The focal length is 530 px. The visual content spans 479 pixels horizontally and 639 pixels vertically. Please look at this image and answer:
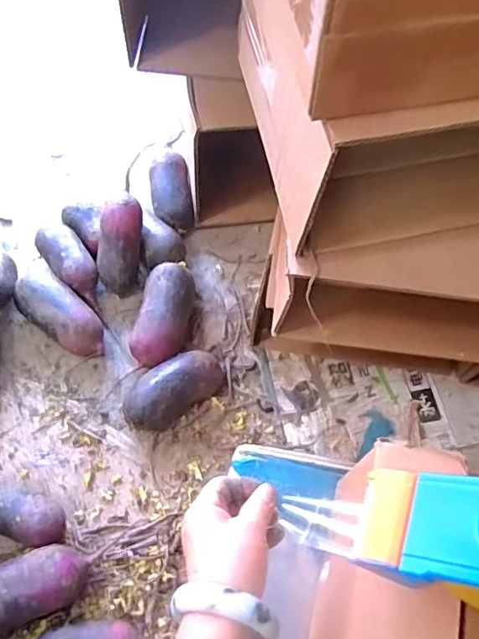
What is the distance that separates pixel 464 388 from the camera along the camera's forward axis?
696mm

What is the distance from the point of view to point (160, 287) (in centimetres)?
68.0

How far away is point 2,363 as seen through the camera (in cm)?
69.5

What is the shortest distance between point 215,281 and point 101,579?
412mm

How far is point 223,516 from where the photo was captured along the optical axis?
384 mm

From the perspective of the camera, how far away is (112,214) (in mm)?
699

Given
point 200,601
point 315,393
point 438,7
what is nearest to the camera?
point 438,7

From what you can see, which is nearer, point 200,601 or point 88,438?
point 200,601

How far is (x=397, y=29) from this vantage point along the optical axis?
0.302m

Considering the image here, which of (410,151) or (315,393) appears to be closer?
(410,151)

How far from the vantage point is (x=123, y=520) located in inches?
23.89

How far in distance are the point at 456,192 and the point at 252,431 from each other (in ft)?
1.168

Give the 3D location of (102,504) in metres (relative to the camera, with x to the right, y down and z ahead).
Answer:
(-0.161, 0.217, 0.614)

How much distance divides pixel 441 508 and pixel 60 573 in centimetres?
40.3

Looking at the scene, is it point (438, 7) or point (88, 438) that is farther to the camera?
point (88, 438)

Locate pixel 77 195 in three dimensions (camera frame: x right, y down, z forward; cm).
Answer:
(-25.3, -19.4, 83.3)

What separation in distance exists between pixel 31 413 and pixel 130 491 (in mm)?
163

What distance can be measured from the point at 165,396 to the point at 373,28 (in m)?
0.445

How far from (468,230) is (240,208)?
0.386 meters

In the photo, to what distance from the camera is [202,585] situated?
0.336 meters

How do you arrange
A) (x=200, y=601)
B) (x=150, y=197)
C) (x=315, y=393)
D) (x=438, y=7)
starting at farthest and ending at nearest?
(x=150, y=197) > (x=315, y=393) > (x=200, y=601) > (x=438, y=7)

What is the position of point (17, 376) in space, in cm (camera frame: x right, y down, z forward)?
(-29.0, 7.4, 68.6)

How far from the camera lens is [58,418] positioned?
0.658 m
